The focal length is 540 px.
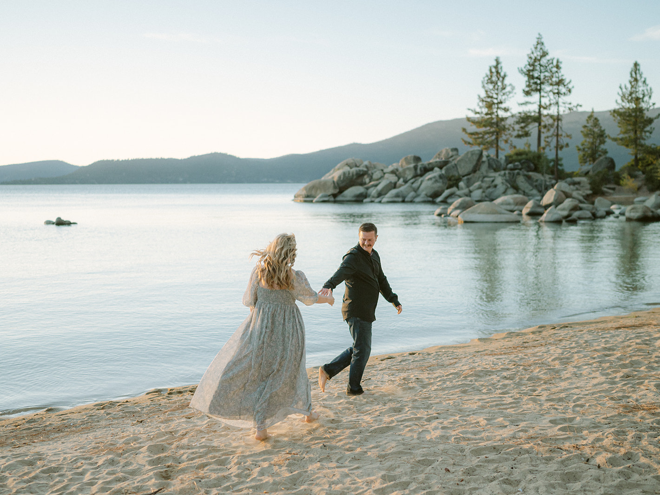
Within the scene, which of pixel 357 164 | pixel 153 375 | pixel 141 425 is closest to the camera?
pixel 141 425

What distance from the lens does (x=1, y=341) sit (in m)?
9.35

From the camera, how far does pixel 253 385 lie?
14.6ft

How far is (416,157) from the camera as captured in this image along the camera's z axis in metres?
70.2

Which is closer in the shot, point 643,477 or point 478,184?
point 643,477

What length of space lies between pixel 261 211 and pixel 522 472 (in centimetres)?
5552

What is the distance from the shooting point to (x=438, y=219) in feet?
136

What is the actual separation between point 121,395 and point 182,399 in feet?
3.53

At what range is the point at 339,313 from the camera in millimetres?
11542

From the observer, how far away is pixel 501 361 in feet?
23.4

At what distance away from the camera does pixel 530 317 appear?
1114 cm

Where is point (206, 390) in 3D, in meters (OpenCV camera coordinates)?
(-1.02, 1.18, 4.45)

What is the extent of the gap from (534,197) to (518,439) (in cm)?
5746

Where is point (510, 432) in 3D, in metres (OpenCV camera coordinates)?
(1.48, 1.52, 4.49)

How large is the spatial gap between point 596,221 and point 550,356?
34.0 metres

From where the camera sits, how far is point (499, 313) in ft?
37.7

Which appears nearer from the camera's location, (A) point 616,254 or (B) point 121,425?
(B) point 121,425

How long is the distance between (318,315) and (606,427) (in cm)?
736

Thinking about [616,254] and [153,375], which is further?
[616,254]

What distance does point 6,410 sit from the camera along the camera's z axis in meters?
6.31

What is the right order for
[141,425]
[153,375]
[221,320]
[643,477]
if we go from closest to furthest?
1. [643,477]
2. [141,425]
3. [153,375]
4. [221,320]

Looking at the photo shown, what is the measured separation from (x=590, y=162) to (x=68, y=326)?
75078mm

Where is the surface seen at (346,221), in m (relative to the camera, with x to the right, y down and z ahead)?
(1.16, -1.86, 39.36)
